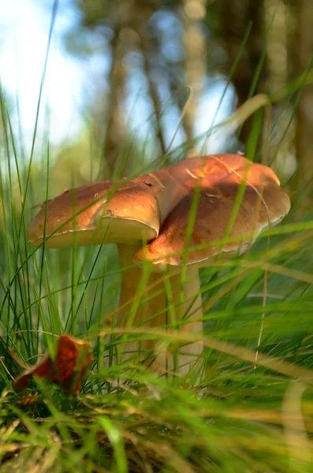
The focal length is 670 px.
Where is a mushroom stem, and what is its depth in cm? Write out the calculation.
Pixel: (159, 314)
Edge pixels: (132, 245), (183, 374)
Size in the image = sqrt((183 - 132)^2 + (374 - 245)^2) = 139 px
Real size: about 8.8 cm
Depth = focal length * real size / size in the image = 670 * 8.8 / 139 = 42.4 cm
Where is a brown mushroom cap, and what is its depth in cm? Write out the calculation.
Pixel: (112, 209)
Edge pixels: (28, 236), (203, 162)
Size in the image = sqrt((203 - 28)^2 + (236 - 162)^2) = 190 px
Real size: about 11.2 cm
Depth = focal length * real size / size in the image = 670 * 11.2 / 190 = 39.5 cm
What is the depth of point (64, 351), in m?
0.311
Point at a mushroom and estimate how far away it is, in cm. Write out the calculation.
Pixel: (168, 237)
Edge pixels: (31, 242), (277, 178)
Size in the image = sqrt((277 - 31)^2 + (242 - 178)^2) = 254 px
Real size: about 15.0 cm
Depth = focal length * real size / size in the image = 670 * 15.0 / 254 = 39.6 cm
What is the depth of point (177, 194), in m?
0.418
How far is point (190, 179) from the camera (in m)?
0.425
